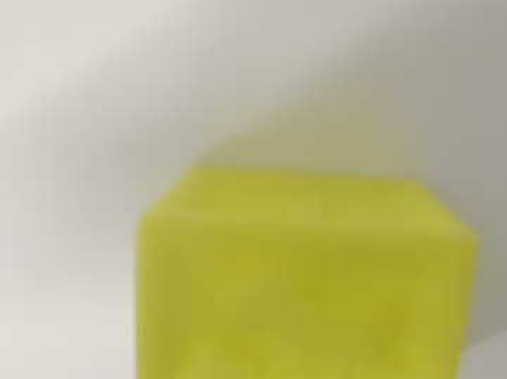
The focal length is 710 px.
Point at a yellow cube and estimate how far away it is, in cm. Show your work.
Pixel: (301, 298)
Edges: (138, 336), (460, 349)
Span in pixels = √((460 − 138)² + (349 − 336)²) = 322 px
True span ≈ 5.2 cm
Depth = focal length × true span ÷ span in pixels = 710 × 5.2 ÷ 322 = 11.5 cm
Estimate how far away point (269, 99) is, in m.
0.154
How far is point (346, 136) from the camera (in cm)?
15.6
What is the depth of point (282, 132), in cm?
15.6
